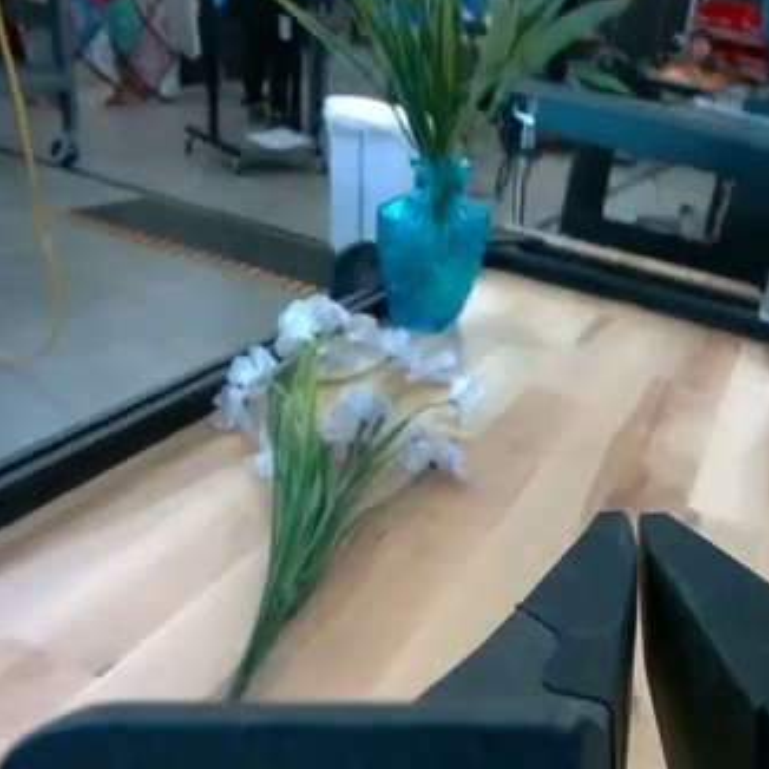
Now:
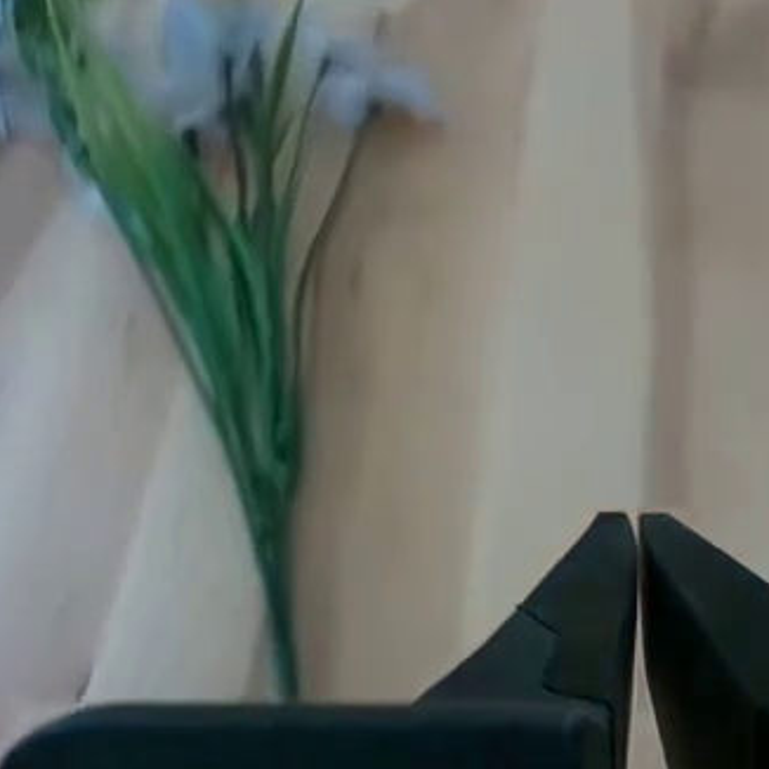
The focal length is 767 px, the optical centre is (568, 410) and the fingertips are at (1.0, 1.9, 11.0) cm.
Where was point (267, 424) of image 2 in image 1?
[298, 568]
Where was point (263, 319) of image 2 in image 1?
[321, 526]
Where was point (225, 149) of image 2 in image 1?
[342, 457]
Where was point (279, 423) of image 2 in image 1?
[305, 570]
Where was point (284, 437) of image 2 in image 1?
[305, 578]
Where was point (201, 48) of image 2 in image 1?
[352, 414]
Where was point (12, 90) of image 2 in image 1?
[249, 409]
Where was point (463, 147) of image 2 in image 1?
[475, 498]
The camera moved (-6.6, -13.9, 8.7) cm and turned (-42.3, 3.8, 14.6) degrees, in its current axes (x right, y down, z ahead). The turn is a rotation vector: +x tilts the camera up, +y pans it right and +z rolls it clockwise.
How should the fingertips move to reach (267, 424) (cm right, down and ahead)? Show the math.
Match in image 1: (298, 568)
Lens distortion: small
Without the rotation = (298, 568) rotated by (42.3, -3.8, -14.6) degrees = (182, 46)
Shift in y = 46 - 424 = -378 px
Pixels from centre = 46 - 410 = -364 px
Depth = (focal length · move down - pixels from centre · move ahead) / shift = (767 · (-13.9) - (-364) · 8.7) / (-378) = (-10661.3 - (-3166.8)) / (-378) = -7494.5 / (-378) = 19.8 cm
Right of the camera = (x - centre x) · depth / focal length = (267 - 568) · 19.8 / 767 = -7.8 cm
Down from the camera = (y - centre y) · depth / focal length = (424 - 410) · 19.8 / 767 = 0.4 cm
Offset = (right, down, depth) - fingertips = (-7.8, 0.4, 19.8) - (1.0, 1.9, 11.0) = (-8.8, -1.5, 8.8) cm
If I closed now, would that point be between the fingertips? no
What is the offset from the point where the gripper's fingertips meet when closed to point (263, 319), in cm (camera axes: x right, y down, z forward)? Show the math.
Match in image 1: (321, 526)
Lens distortion: small
Without the rotation = (321, 526) rotated by (42.3, -3.8, -14.6) degrees = (181, -12)
Shift in y = -12 - 319 = -331 px
Pixels from centre = -12 - 410 = -422 px
Depth = (focal length · move down - pixels from centre · move ahead) / shift = (767 · (-13.9) - (-422) · 8.7) / (-331) = (-10661.3 - (-3671.4)) / (-331) = -6989.9 / (-331) = 21.1 cm
Right of the camera = (x - centre x) · depth / focal length = (263 - 568) · 21.1 / 767 = -8.4 cm
Down from the camera = (y - centre y) · depth / focal length = (319 - 410) · 21.1 / 767 = -2.5 cm
Offset = (right, down, depth) - fingertips = (-8.4, -2.5, 21.1) - (1.0, 1.9, 11.0) = (-9.4, -4.4, 10.1) cm
If I closed now, would that point be between the fingertips? no
